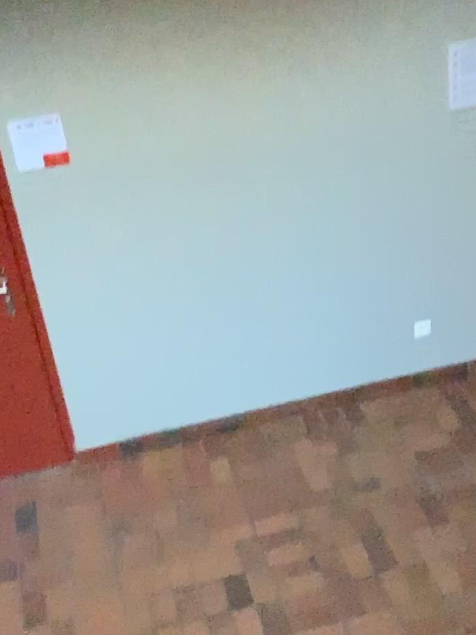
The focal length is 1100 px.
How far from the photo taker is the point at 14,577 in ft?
15.3

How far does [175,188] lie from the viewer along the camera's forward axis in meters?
4.78

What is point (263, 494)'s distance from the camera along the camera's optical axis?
4952mm

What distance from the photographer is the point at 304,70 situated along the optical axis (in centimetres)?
466

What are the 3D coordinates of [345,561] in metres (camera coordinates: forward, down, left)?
(4.49, 1.01, -0.45)

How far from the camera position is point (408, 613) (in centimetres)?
419

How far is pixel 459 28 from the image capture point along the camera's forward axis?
4.71m

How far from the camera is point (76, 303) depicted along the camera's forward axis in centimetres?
494

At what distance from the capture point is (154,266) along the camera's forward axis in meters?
4.93

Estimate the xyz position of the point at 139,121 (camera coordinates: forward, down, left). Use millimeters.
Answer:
(4612, -800, 404)

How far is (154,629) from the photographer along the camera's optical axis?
4.29m
